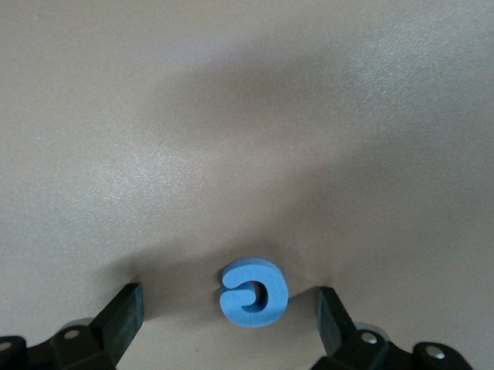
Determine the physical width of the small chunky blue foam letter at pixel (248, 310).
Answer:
approx. 3.1 cm
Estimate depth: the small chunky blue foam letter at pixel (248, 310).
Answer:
approx. 14.1 cm
